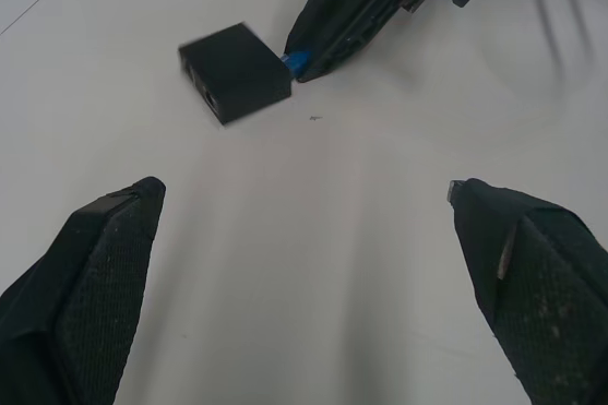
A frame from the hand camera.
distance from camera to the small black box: 22.9 centimeters
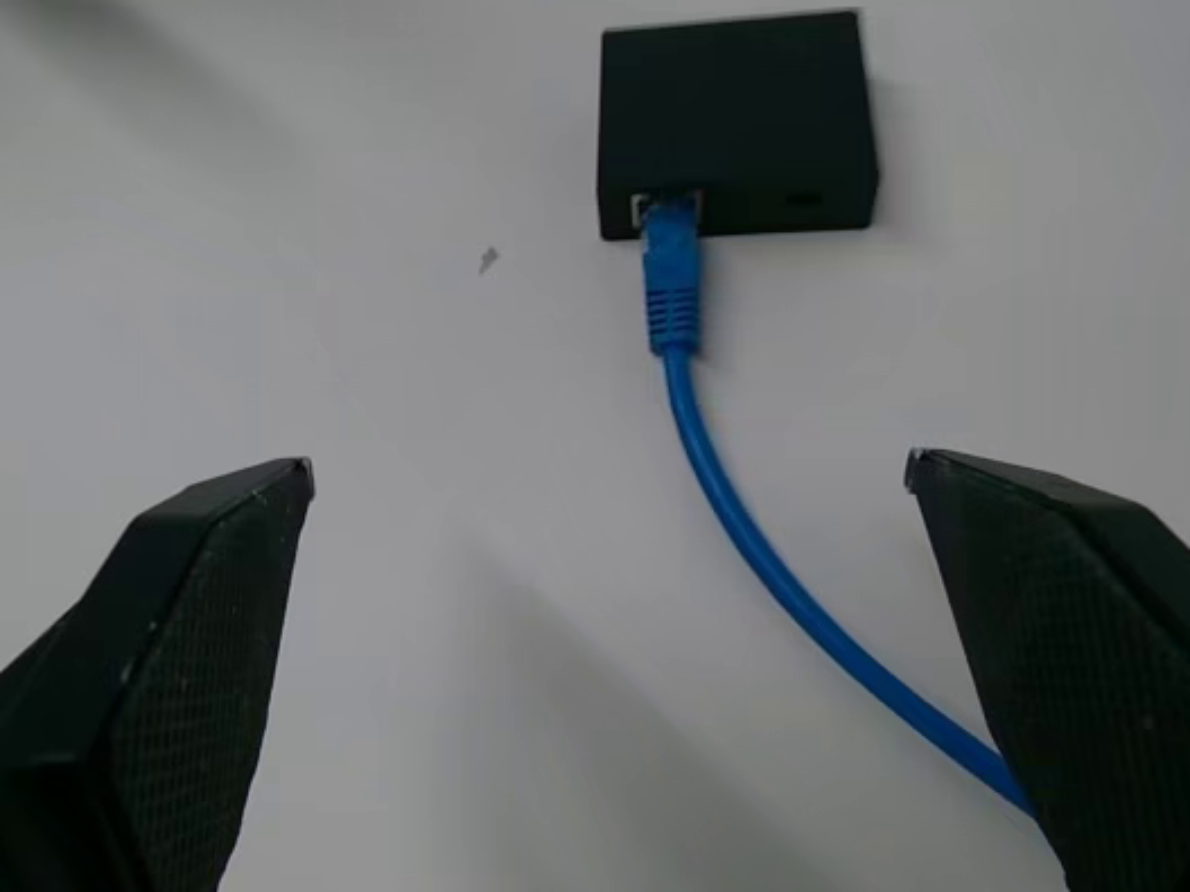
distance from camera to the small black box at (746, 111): 18.1 centimeters
